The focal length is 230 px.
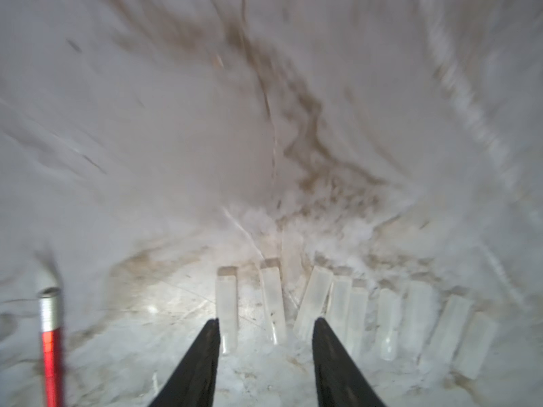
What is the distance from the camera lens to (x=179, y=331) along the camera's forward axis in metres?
0.140

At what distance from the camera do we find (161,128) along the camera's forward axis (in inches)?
4.49

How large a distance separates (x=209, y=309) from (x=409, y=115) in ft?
0.508

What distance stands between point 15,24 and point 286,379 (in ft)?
0.754

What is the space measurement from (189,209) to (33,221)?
81 mm

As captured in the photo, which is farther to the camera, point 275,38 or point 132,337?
point 132,337

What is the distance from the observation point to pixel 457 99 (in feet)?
0.414

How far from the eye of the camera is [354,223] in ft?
0.445

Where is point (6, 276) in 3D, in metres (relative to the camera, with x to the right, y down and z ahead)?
(-0.146, 0.037, 0.122)

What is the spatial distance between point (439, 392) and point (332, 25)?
0.237m

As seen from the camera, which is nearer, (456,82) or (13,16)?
(13,16)

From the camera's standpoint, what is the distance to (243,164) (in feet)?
0.401

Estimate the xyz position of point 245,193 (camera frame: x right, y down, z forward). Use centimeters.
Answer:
(-1.5, -0.5, 12.6)

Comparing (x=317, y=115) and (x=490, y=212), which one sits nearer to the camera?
(x=317, y=115)

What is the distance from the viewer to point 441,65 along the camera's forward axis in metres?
0.122

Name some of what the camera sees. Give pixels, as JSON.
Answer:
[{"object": "clear caps", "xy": [386, 317]}]

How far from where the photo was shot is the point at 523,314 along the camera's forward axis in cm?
16.3

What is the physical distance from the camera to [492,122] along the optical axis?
13.1 cm
